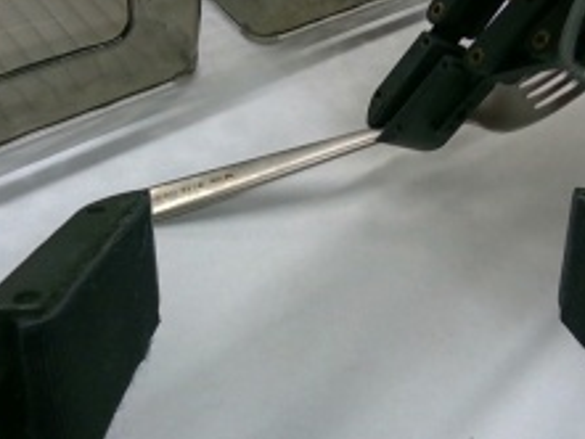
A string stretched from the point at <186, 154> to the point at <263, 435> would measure 10.7 cm.
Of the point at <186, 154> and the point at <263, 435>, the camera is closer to the point at <263, 435>.
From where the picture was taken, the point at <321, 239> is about 21.0 cm away.
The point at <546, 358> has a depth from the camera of 19.7 cm.
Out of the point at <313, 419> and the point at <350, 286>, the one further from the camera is the point at <350, 286>.
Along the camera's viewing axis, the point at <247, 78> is 25.3 cm out.
